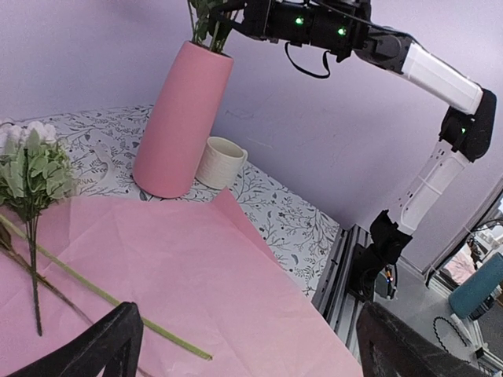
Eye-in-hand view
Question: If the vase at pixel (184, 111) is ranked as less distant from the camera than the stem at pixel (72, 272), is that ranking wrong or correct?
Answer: Wrong.

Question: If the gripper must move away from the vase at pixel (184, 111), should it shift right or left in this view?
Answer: Right.

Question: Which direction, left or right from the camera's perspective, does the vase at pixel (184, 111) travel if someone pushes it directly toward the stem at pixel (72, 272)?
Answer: Left.

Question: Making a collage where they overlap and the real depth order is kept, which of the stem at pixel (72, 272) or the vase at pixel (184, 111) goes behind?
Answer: The vase.

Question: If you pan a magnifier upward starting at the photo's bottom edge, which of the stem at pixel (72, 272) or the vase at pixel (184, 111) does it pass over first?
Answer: The stem.

